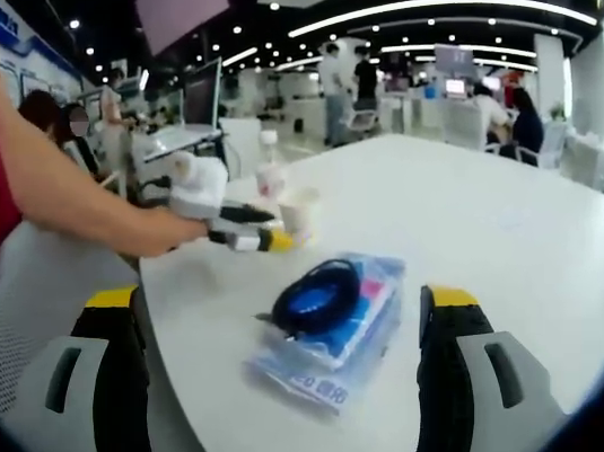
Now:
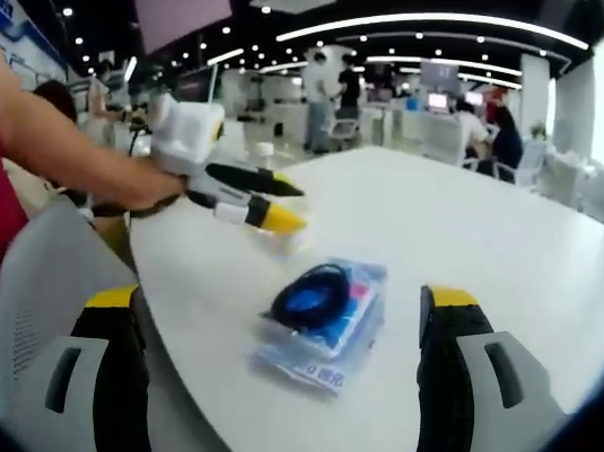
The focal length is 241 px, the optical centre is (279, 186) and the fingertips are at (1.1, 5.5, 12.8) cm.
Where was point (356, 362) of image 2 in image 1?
[364, 373]
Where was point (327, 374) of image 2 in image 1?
[328, 388]
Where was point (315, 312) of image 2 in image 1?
[319, 314]
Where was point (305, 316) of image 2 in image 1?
[307, 318]
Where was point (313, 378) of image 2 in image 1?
[311, 392]
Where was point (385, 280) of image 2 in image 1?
[402, 275]
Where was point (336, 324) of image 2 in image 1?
[343, 327]
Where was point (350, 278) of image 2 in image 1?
[361, 274]
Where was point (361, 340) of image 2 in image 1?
[372, 347]
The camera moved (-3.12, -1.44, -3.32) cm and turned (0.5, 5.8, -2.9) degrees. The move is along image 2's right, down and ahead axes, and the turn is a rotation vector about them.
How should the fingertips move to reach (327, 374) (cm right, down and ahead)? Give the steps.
Same point in image 1: (328, 388)
Lens distortion: too large to triangulate
Depth by eye ≈ 18.5 cm
Right of the camera ≈ 5.0 cm
Down from the camera ≈ 19.2 cm
Offset = (right, down, depth) - fingertips = (5.0, 19.2, 18.5) - (1.1, 5.5, 12.8) = (3.9, 13.7, 5.7) cm
Between the fingers? no
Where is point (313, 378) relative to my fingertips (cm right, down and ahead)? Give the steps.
Same point in image 1: (311, 392)
Lens distortion: too large to triangulate
Depth by eye ≈ 18.2 cm
Right of the camera ≈ 3.4 cm
Down from the camera ≈ 19.3 cm
Offset = (right, down, depth) - fingertips = (3.4, 19.3, 18.2) - (1.1, 5.5, 12.8) = (2.3, 13.8, 5.4) cm
Between the fingers? no
